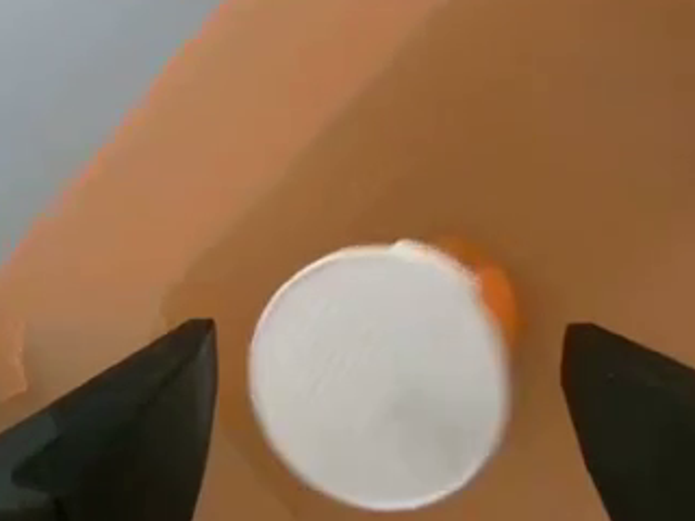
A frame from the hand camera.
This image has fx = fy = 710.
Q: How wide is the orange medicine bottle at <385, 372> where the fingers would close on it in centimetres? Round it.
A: 5 cm.
